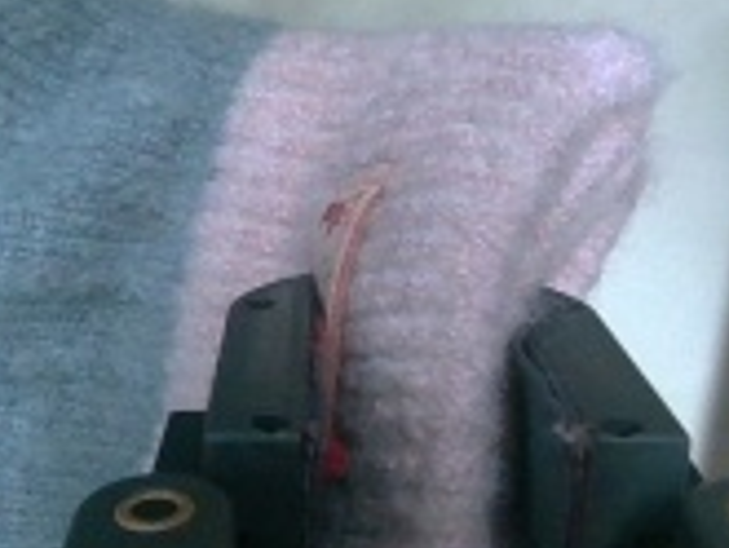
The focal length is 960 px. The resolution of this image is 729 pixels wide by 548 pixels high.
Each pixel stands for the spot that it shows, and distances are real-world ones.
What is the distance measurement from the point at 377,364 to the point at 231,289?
0.037 meters

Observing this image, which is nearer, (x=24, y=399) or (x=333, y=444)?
(x=333, y=444)

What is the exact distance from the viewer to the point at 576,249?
0.127 meters

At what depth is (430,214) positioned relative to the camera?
0.333 ft

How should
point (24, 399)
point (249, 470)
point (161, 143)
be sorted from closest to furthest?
point (249, 470) < point (24, 399) < point (161, 143)

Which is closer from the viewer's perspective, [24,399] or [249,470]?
[249,470]

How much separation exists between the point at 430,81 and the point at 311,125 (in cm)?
1.9

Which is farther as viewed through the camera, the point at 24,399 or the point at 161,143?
the point at 161,143

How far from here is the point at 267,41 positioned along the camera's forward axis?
155mm

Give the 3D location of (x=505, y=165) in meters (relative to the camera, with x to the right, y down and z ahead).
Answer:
(0.015, -0.012, 0.107)

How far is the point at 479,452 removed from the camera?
0.298 feet

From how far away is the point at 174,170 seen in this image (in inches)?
5.42

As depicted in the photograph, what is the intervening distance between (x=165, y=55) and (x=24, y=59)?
2.2 centimetres

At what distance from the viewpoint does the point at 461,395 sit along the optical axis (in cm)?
9.2

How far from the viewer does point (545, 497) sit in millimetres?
83

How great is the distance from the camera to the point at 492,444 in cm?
9.1

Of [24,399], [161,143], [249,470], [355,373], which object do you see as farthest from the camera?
[161,143]

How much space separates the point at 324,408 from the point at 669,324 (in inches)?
3.49

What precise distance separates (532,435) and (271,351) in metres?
0.025

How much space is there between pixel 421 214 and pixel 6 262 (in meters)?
0.054

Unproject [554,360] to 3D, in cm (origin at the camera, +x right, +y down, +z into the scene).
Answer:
(1.7, 0.8, 8.9)

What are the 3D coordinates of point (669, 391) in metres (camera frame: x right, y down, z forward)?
(0.051, 0.020, 0.162)

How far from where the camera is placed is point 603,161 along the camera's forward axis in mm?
127
